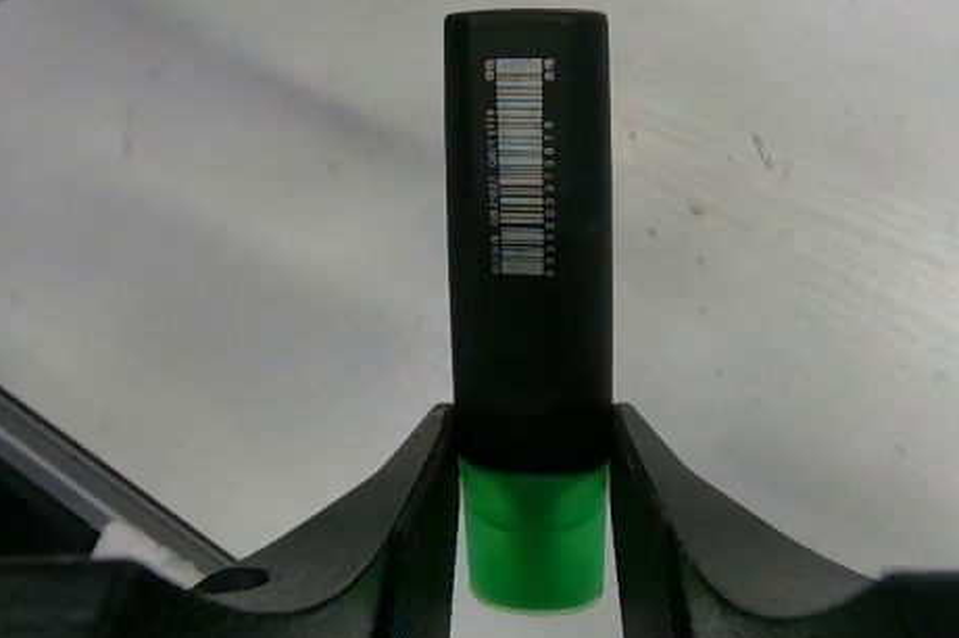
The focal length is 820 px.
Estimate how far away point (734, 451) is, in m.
0.254
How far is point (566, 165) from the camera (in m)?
0.126
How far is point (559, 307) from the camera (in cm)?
13.0
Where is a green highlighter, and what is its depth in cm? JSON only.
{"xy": [524, 69], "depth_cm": 12.2}
